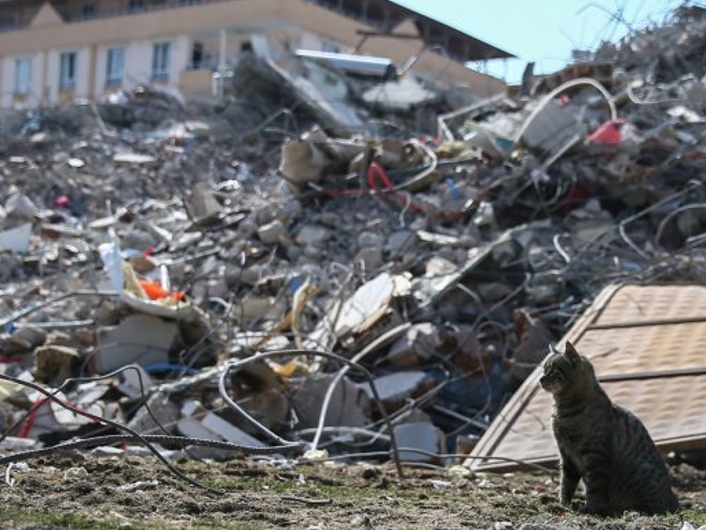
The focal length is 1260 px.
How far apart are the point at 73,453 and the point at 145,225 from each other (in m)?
8.20

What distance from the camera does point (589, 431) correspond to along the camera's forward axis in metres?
5.97

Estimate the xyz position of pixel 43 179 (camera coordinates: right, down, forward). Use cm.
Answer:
(-417, -115, 1689)

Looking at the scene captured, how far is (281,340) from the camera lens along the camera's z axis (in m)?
9.94

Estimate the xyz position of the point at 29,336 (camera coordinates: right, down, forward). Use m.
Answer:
(-2.74, 0.61, 10.65)

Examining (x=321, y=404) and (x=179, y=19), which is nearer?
(x=321, y=404)

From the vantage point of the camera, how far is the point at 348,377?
30.3 ft

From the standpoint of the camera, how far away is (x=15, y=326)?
432 inches

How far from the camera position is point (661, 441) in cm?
737

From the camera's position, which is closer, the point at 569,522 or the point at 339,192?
the point at 569,522

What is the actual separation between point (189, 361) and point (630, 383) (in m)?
3.52

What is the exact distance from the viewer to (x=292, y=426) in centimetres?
871

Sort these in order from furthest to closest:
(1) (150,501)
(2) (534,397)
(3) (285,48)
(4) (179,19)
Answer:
(4) (179,19), (3) (285,48), (2) (534,397), (1) (150,501)

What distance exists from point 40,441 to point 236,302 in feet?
9.64

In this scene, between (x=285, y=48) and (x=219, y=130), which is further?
(x=285, y=48)

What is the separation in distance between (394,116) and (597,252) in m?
7.12

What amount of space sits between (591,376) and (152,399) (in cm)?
371

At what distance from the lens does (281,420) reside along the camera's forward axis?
8773 mm

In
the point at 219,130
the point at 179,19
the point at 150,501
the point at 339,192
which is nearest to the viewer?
the point at 150,501

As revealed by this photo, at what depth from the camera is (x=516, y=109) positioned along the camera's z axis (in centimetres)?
1465

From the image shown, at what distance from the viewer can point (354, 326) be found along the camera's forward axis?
9868 millimetres

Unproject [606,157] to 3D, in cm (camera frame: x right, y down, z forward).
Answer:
(238, -101, 1190)

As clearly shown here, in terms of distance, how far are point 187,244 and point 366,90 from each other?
5643 millimetres
